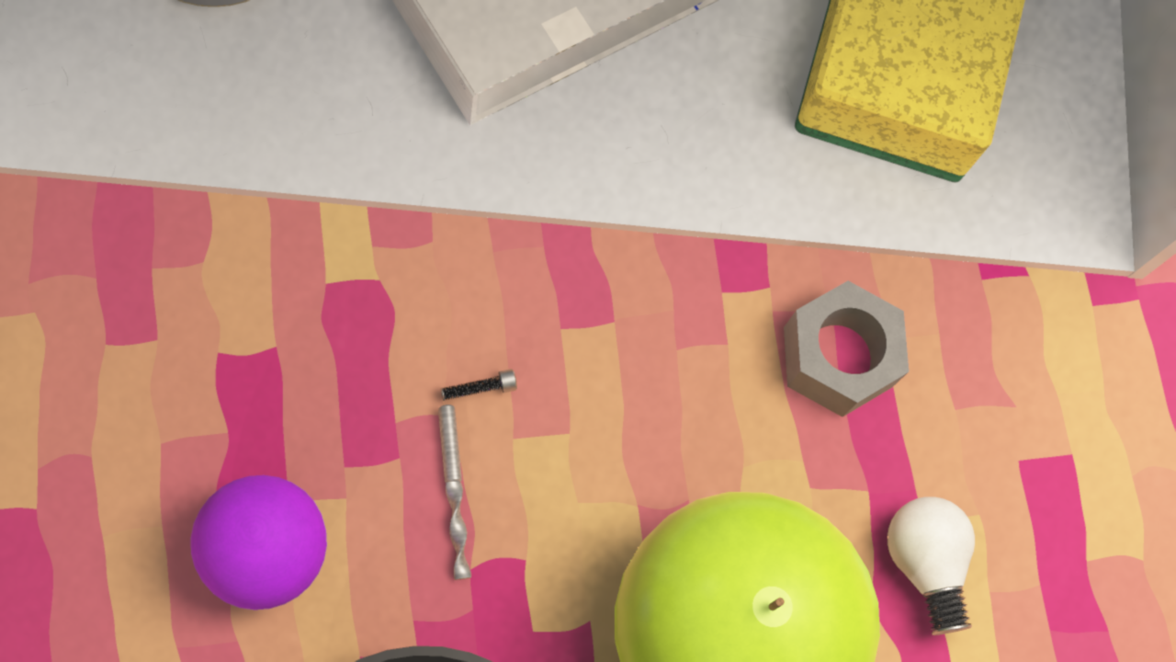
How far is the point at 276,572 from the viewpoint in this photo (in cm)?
50.4

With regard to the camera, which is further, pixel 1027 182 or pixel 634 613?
pixel 1027 182

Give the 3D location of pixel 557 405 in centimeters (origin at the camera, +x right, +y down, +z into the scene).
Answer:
(-1.1, 2.6, 56.9)

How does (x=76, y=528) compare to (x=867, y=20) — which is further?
(x=867, y=20)

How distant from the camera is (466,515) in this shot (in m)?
0.554

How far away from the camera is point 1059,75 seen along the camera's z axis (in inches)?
24.58

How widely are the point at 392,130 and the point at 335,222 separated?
39 millimetres

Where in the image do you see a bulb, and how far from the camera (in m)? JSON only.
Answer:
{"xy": [934, 556], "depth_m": 0.540}

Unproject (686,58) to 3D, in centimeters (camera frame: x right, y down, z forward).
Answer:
(3.7, -10.2, 60.9)

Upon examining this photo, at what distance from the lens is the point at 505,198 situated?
58.4 centimetres

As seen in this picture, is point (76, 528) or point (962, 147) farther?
point (962, 147)

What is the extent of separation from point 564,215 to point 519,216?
0.053 feet

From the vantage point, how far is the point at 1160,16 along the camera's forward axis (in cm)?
59.9

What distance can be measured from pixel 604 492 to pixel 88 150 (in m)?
0.217

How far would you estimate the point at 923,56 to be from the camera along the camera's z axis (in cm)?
58.0

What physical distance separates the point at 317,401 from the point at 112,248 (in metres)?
0.090

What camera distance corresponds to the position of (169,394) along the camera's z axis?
55.5 centimetres

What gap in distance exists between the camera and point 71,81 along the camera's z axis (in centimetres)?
57.9

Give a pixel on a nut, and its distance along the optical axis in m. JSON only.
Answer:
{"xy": [864, 321], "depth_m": 0.578}
